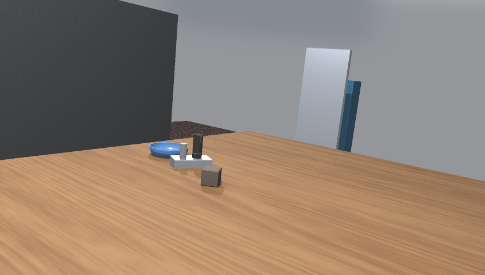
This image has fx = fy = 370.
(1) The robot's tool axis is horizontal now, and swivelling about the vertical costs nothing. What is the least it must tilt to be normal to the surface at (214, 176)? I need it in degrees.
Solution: 0°
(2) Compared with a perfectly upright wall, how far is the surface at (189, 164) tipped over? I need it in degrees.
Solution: 0°
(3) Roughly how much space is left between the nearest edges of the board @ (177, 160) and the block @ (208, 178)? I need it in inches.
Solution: 2.6 inches
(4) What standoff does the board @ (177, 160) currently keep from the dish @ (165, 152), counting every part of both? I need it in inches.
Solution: 0.9 inches
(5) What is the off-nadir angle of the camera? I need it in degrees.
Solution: 80°
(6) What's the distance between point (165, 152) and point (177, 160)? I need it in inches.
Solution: 2.3 inches
